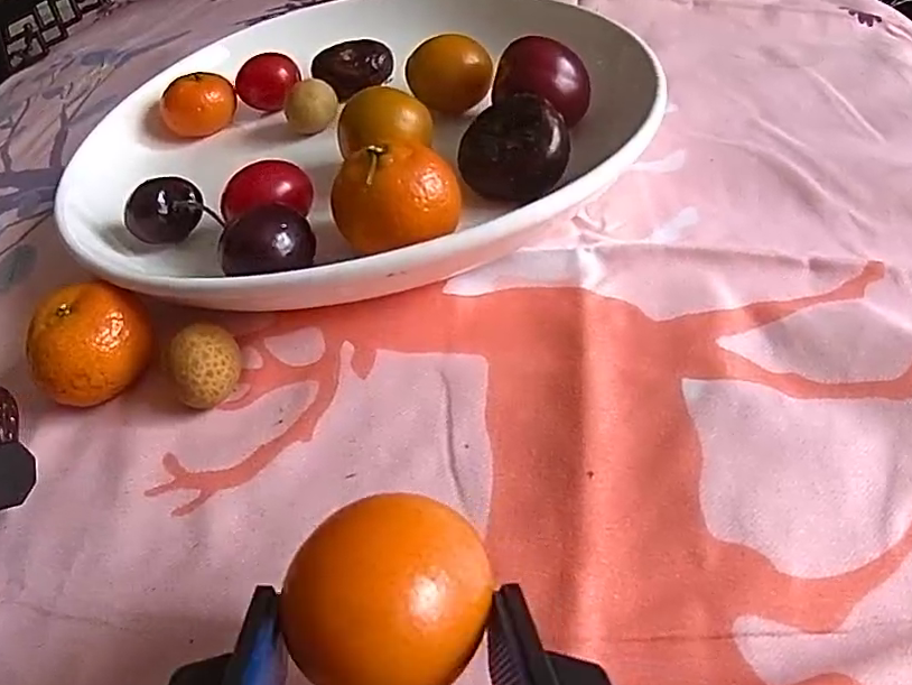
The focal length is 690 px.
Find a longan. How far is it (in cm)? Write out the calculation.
Pixel: (204, 364)
Endpoints: (187, 325), (222, 403)
Span in pixels = sqrt((222 - 187)^2 + (403 - 325)^2) = 85 px
Actual span: about 2.6 cm
Distance from the camera = focal length * actual span / span in pixels = 690 * 2.6 / 85 = 21.1 cm
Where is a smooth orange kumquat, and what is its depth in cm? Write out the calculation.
Pixel: (389, 600)
Endpoints: (294, 556), (476, 646)
Span in pixels = sqrt((476 - 294)^2 + (646 - 556)^2) = 203 px
Actual span: about 3.4 cm
Distance from the camera = focal length * actual span / span in pixels = 690 * 3.4 / 203 = 11.6 cm
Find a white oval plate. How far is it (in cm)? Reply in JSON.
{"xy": [627, 127], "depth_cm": 21.8}
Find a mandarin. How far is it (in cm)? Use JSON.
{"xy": [90, 342], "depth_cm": 20.0}
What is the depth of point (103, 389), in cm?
20.9
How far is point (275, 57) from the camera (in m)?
0.30
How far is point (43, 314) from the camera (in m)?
0.20
